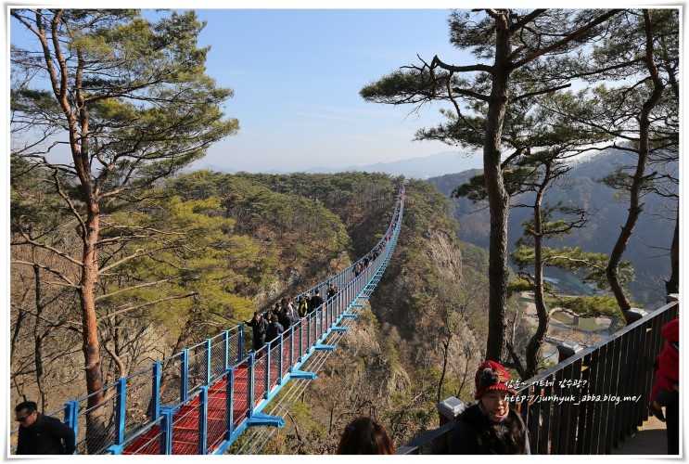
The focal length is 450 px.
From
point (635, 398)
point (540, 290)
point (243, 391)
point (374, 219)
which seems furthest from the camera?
point (374, 219)

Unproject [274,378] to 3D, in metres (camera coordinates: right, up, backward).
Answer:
(-0.82, -1.73, -5.30)

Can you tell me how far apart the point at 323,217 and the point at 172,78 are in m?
23.2

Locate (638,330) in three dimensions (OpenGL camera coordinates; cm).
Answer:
(160, -54, -244)

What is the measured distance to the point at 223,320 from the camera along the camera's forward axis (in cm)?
1087

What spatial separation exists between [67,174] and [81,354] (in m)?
8.09

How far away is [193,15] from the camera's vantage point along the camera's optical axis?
5.98 m

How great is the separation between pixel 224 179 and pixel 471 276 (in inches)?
748

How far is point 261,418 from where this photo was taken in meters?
4.48

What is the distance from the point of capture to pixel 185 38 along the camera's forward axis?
242 inches

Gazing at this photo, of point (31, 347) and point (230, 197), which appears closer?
point (31, 347)

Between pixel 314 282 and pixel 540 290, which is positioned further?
pixel 314 282

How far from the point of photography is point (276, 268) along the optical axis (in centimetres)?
2258

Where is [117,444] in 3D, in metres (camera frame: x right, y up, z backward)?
(-1.51, -1.41, -2.98)

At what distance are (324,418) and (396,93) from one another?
44.2ft

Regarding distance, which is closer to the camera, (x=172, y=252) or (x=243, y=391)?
(x=243, y=391)

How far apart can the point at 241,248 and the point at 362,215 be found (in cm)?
2431

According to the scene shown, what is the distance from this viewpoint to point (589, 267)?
8602 mm

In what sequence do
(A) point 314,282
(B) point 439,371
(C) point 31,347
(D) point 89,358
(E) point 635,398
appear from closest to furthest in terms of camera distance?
(E) point 635,398 < (D) point 89,358 < (C) point 31,347 < (B) point 439,371 < (A) point 314,282

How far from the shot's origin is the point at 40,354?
9227 mm

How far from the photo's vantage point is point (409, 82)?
5344mm

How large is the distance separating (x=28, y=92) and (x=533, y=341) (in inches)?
326

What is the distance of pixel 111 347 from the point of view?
11.7 meters
